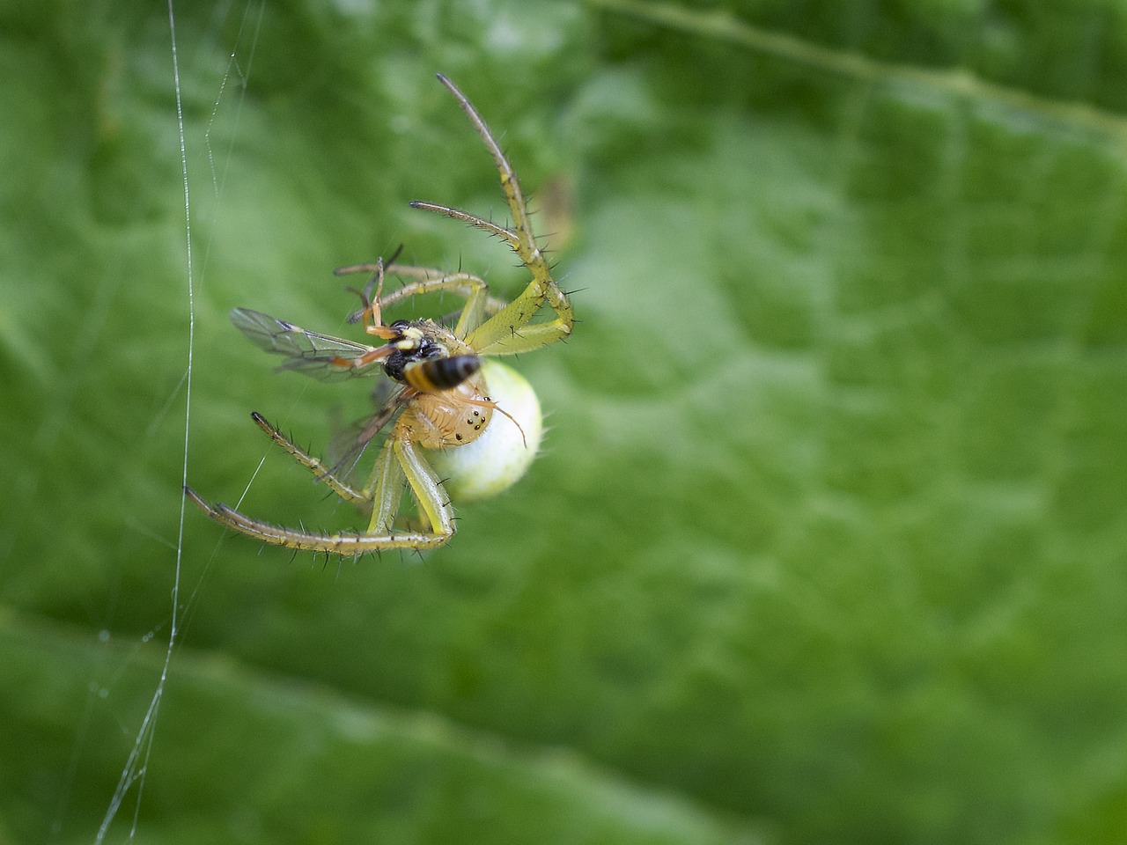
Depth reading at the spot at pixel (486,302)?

Close to 0.042 metres.

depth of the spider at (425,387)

Depth: 0.037 metres.

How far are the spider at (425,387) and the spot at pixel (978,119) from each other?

Looks like 0.017 metres.

